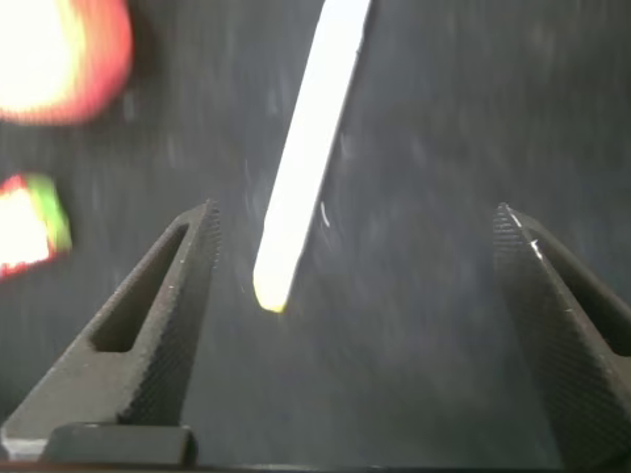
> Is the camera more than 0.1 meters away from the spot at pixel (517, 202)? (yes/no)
Yes
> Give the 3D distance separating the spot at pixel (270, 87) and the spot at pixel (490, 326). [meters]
0.147 meters
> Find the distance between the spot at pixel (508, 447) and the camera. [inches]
8.3 inches
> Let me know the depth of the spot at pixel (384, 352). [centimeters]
20.7 centimeters
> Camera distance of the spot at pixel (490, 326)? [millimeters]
197 millimeters
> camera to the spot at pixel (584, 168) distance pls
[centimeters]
17.5 centimeters
